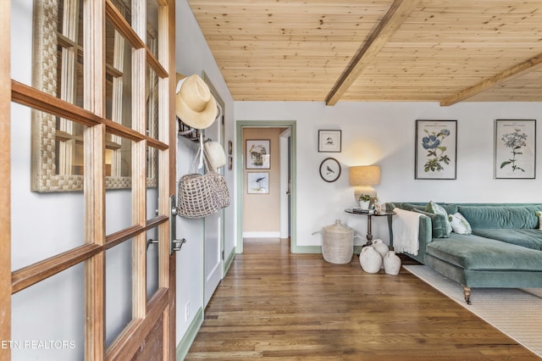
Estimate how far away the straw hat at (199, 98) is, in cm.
127.1
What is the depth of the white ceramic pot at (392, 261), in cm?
298.6
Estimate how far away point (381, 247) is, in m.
3.171
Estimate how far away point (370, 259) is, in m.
3.053
